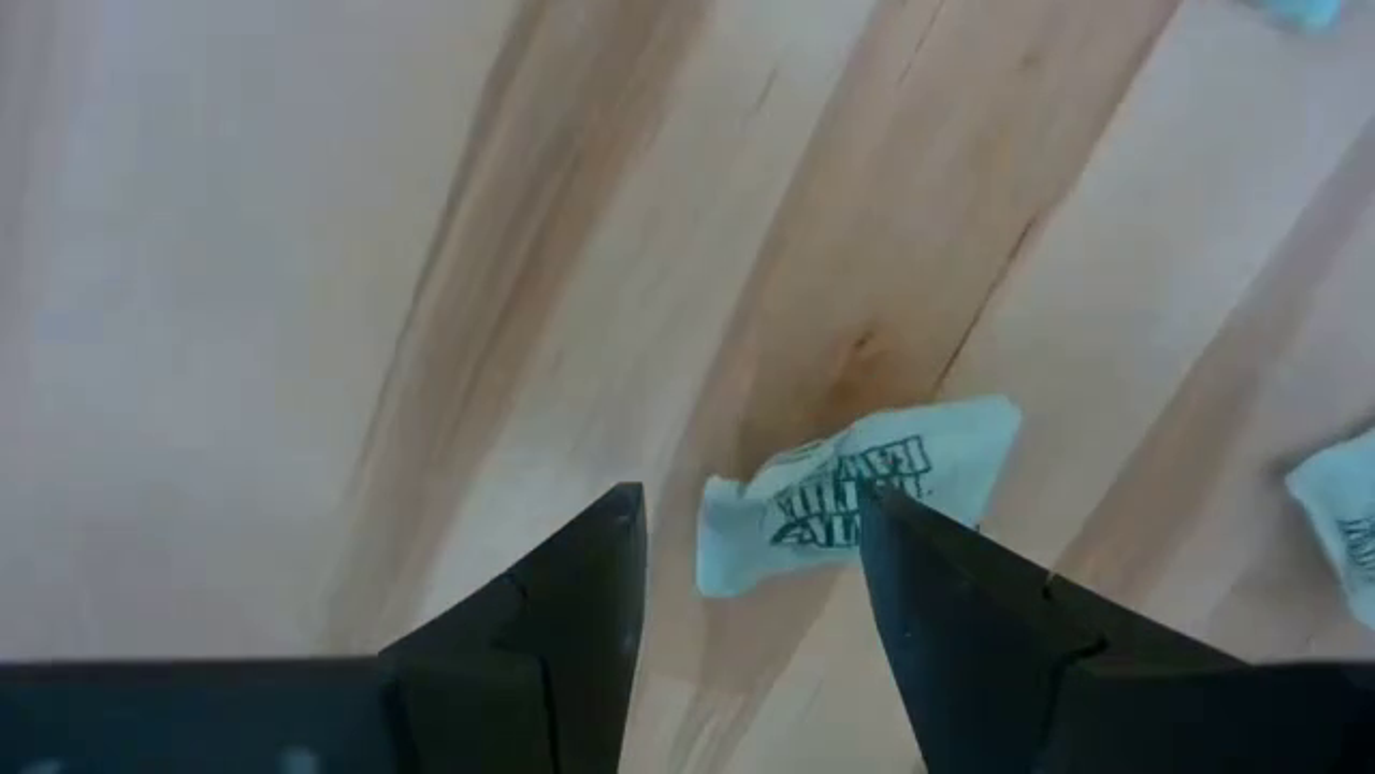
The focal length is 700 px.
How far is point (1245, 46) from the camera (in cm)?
10.3
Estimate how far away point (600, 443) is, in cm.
11.1
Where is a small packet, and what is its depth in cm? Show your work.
Position in the image: (929, 450)
Opposite edges: (699, 536), (1010, 444)
Apparent size = sqrt((1010 - 699)^2 + (536 - 444)^2) = 324 px
Real size: about 5.4 cm
Distance from the camera = focal length * real size / apparent size = 700 * 5.4 / 324 = 11.7 cm
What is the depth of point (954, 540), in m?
0.084
